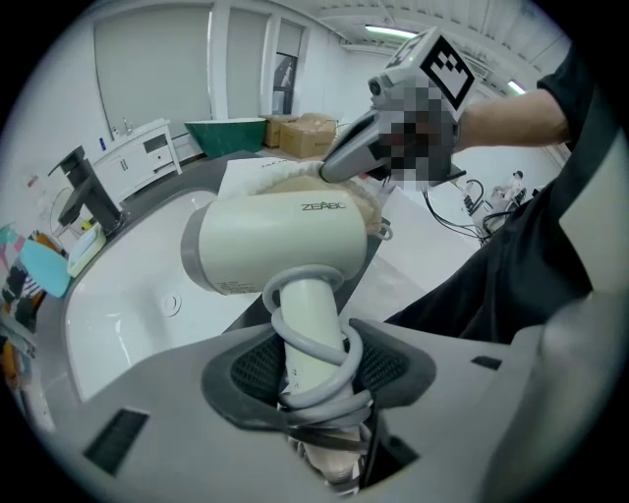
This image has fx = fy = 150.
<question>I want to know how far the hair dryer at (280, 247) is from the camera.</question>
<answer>About 8.0 cm.</answer>
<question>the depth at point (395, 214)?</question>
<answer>About 95.1 cm.</answer>
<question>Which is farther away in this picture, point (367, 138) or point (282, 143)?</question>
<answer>Point (282, 143).</answer>
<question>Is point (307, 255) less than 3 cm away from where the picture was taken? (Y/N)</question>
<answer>N.</answer>
